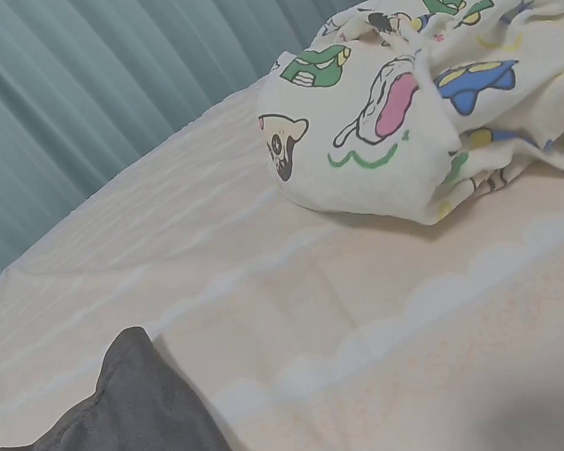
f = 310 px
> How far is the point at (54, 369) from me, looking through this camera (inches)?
6.9 inches
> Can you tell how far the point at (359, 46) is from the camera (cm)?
17.2 centimetres
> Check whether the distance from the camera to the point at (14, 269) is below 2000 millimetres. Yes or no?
yes
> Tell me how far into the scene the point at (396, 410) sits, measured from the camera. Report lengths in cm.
8.0 centimetres
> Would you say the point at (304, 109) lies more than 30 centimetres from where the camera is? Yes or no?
no
